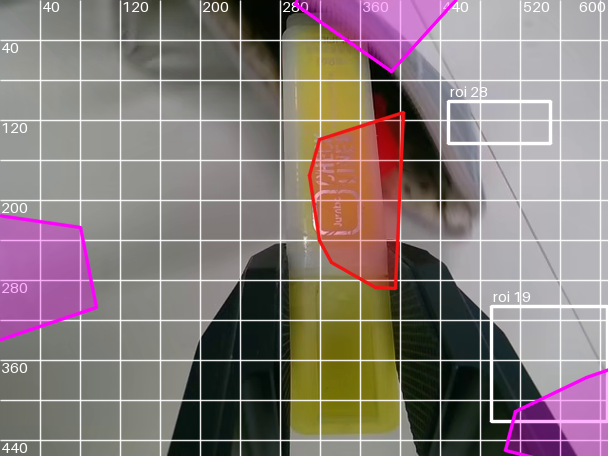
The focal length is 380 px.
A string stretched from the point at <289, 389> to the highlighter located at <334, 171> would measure 2.1 inches.
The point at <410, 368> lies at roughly 2.8 inches from the camera.
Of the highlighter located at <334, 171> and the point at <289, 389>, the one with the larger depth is the highlighter located at <334, 171>.
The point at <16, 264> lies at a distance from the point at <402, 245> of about 5.1 inches.
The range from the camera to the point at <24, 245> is 5.2 inches.
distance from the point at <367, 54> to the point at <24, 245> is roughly 5.2 inches
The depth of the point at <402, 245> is 3.5 inches.
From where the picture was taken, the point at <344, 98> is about 4.0 inches away.
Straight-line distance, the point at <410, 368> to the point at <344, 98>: 2.8 inches.
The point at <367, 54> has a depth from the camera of 4.2 inches.
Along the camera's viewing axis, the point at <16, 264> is 5.1 inches out.
